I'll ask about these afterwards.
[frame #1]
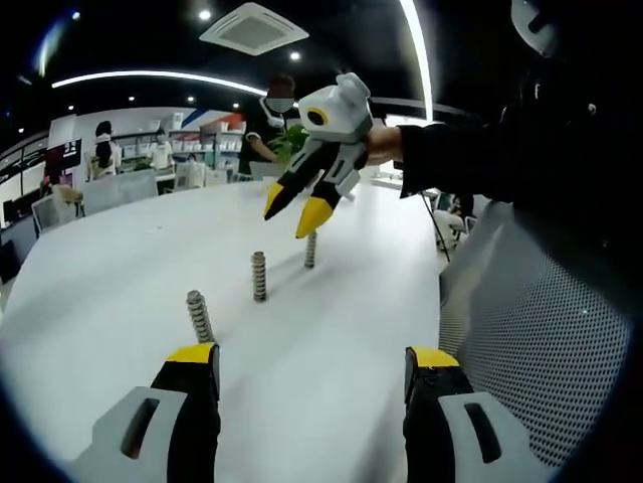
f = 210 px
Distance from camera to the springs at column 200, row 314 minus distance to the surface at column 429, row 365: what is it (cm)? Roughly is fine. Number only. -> 6
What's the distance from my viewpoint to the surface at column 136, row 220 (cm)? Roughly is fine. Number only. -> 47
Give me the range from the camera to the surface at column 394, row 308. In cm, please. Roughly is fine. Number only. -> 24
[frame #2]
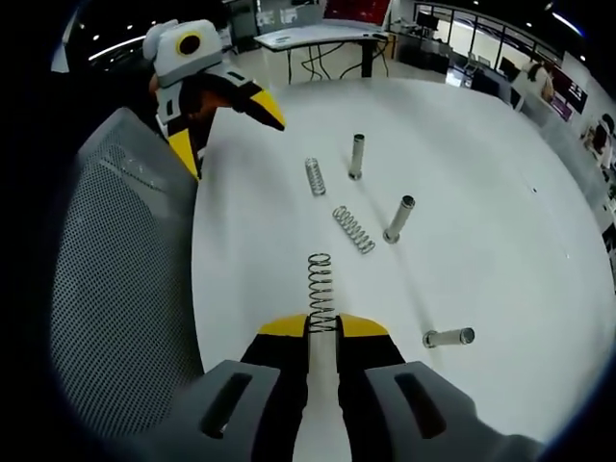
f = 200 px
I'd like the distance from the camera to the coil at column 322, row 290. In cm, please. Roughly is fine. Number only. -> 17
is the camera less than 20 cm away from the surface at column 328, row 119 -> Nope.
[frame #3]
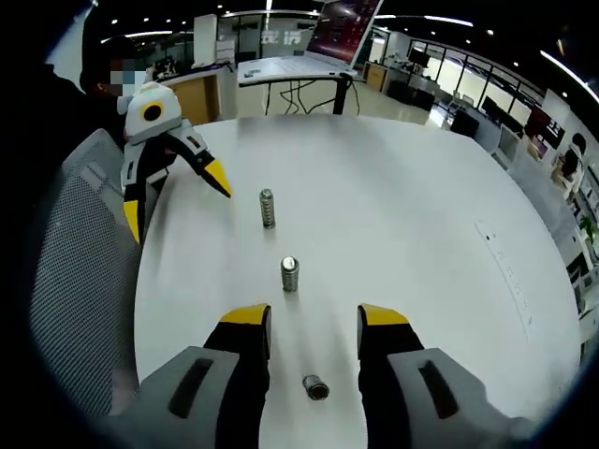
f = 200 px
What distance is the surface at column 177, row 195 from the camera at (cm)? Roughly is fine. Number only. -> 28
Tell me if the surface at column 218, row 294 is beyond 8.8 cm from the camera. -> Yep.
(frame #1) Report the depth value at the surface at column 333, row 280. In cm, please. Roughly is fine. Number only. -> 29
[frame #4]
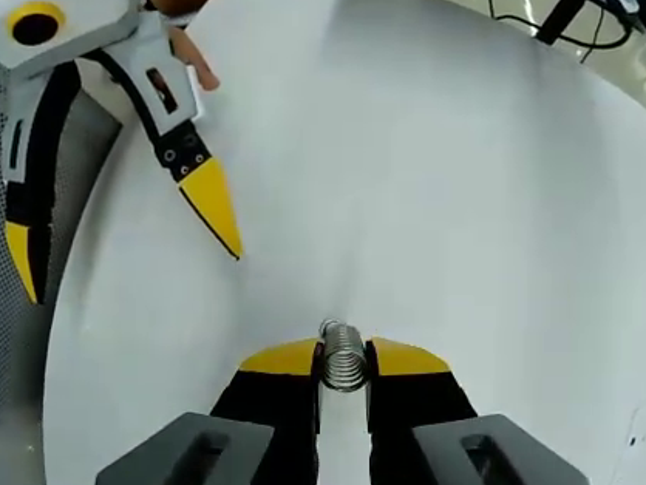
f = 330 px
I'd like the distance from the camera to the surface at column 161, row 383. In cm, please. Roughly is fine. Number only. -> 18
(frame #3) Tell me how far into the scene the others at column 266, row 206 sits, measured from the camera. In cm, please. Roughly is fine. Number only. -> 22
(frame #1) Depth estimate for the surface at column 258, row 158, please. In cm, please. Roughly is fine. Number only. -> 143
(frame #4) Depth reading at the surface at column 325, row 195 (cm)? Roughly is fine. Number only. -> 22
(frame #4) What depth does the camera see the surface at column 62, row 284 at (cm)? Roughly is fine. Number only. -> 19
